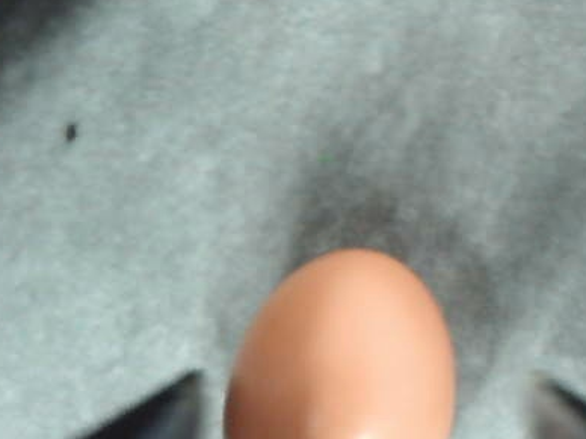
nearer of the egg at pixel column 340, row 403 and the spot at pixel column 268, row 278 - The egg at pixel column 340, row 403.
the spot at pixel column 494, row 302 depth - 14.3 centimeters.
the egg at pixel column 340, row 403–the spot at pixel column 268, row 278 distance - 4.5 centimeters.
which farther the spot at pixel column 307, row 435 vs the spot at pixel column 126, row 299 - The spot at pixel column 126, row 299.
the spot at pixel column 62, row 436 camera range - 16.2 centimeters.
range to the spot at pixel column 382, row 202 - 14.6 centimeters.
